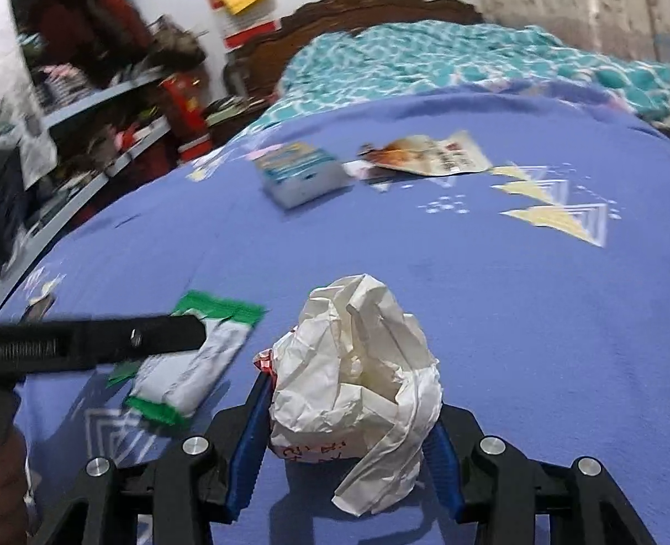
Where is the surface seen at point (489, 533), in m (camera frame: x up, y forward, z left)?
(-0.046, 0.043, -0.028)

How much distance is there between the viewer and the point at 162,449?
0.143m

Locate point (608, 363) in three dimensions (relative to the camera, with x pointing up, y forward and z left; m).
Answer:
(-0.038, 0.114, -0.125)

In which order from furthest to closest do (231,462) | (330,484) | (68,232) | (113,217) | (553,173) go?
(68,232), (113,217), (553,173), (330,484), (231,462)

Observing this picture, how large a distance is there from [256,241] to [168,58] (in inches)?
84.23

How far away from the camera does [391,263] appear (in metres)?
0.210

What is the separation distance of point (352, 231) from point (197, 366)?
144 millimetres

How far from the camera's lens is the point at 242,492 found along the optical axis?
6.4cm

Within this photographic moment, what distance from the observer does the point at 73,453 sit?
0.150m

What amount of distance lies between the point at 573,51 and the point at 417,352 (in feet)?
4.502

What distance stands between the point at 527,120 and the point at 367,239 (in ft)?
1.133

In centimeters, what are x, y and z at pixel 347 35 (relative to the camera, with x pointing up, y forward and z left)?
(153.3, 180.6, -6.7)

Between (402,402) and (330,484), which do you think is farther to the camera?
(330,484)

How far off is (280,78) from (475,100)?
169.2cm

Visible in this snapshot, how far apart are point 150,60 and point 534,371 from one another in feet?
7.632

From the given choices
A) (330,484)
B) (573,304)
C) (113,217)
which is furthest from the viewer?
(113,217)

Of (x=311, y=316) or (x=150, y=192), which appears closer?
(x=311, y=316)

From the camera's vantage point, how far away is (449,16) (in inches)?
68.67

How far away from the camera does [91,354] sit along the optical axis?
91 mm

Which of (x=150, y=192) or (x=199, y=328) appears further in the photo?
(x=150, y=192)

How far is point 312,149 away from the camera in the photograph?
33.1cm

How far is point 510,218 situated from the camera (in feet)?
0.708

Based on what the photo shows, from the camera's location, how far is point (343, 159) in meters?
0.393
